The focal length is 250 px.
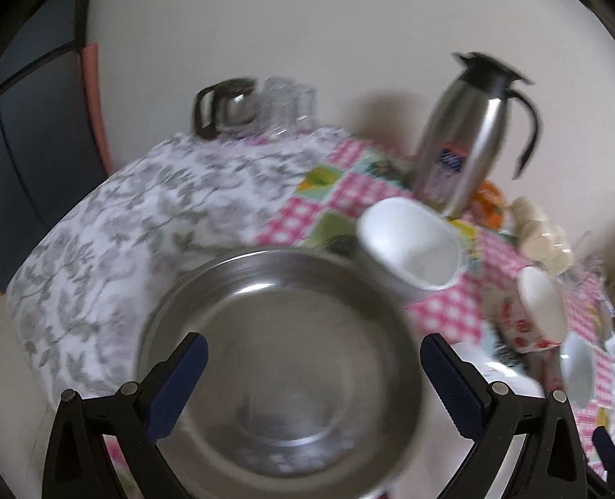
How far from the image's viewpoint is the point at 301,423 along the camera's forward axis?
163mm

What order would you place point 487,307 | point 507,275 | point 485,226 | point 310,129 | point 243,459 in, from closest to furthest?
point 243,459 < point 487,307 < point 507,275 < point 485,226 < point 310,129

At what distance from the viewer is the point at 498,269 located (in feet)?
0.989

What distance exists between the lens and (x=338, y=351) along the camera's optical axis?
208 millimetres

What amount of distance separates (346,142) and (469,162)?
0.847ft

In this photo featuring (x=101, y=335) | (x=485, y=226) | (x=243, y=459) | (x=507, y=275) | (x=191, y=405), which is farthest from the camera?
(x=485, y=226)

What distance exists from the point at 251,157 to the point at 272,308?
0.934 ft

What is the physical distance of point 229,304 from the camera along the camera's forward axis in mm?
219

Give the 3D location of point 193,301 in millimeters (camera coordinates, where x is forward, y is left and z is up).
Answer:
(200, 100, -44)

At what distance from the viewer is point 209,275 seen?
0.686 feet

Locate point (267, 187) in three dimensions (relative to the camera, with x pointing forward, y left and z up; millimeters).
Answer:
(351, 58, 90)

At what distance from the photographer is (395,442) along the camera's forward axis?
139 mm

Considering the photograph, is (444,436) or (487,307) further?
(487,307)

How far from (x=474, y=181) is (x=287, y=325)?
33.4 cm

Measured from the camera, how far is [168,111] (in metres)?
0.688

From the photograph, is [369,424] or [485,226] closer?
[369,424]

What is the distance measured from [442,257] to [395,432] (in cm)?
18.4

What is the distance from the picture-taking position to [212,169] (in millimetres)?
371

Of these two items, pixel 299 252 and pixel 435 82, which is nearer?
pixel 299 252

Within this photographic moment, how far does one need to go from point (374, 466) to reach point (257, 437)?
0.093 meters

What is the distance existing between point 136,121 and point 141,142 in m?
0.106

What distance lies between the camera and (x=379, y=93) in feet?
1.483

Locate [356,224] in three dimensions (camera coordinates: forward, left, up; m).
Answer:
(0.318, -0.063, 0.033)
